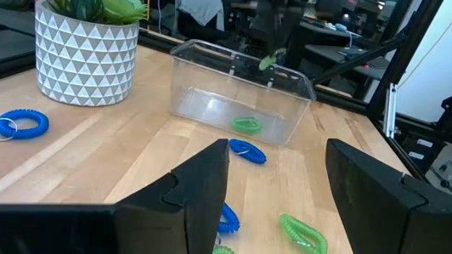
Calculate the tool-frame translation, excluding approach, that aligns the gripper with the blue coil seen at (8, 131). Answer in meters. 0.29 m to the left; 0.08 m down
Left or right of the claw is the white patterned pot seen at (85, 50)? left
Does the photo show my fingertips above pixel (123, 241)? yes
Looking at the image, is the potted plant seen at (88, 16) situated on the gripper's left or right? left
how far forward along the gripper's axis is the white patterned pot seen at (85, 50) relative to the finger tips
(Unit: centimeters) approximately 27 cm
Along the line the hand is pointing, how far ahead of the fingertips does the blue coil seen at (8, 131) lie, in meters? approximately 0.18 m
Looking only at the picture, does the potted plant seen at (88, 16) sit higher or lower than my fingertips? higher
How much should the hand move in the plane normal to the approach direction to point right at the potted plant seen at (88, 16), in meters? 0.23 m to the left; 0.04 m up
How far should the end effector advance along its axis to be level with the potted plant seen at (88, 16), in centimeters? approximately 28 cm
